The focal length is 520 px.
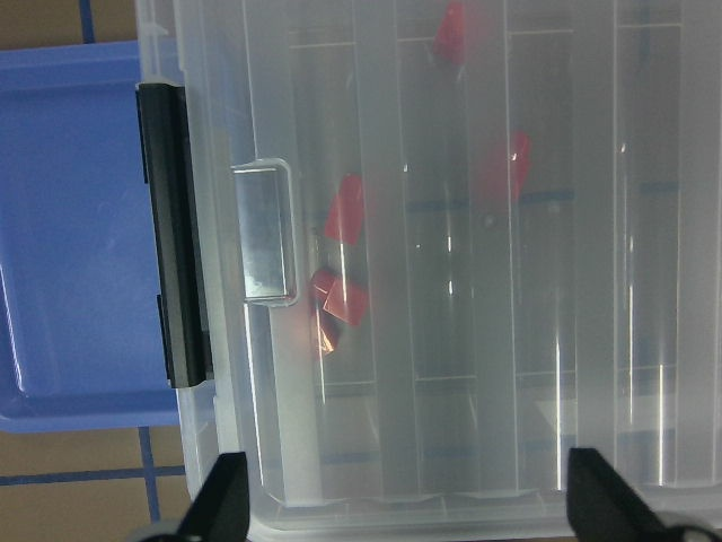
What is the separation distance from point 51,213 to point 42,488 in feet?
0.871

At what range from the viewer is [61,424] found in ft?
1.546

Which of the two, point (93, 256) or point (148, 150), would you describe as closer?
point (148, 150)

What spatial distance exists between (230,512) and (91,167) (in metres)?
0.420

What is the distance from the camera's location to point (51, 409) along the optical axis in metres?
0.480

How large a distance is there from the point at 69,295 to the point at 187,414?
24.6 centimetres

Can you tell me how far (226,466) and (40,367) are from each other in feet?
1.448

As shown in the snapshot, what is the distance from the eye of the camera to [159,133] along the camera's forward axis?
0.924 ft

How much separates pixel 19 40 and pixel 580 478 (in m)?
0.534

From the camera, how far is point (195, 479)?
1.007 feet

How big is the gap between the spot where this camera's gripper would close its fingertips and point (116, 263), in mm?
396

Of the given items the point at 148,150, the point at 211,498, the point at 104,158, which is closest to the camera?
the point at 211,498

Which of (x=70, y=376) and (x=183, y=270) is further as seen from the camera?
(x=70, y=376)

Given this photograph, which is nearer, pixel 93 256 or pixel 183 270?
pixel 183 270

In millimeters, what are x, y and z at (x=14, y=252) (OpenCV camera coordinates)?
(-315, -19, 470)

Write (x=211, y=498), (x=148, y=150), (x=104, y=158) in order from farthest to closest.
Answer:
(x=104, y=158) > (x=148, y=150) > (x=211, y=498)

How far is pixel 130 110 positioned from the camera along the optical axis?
0.453 meters

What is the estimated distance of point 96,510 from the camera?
1.662 feet

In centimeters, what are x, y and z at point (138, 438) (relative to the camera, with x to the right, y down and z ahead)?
(-21.3, 15.6, 49.4)

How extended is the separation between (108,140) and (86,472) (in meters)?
0.313

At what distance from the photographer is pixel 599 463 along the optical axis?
13.0 cm

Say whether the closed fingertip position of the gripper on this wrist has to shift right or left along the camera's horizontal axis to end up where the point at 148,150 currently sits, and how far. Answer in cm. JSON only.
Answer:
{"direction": "left", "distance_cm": 13.0}

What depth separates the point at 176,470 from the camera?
0.498 m

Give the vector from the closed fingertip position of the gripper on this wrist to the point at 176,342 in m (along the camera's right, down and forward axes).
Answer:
(-0.118, -0.018, 0.136)

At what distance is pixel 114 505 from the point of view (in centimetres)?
50.5

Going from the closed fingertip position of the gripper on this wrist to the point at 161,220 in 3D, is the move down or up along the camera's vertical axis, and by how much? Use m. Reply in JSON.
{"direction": "up", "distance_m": 0.086}

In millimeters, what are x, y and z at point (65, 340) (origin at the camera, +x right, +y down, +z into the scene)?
(-275, 62, 482)
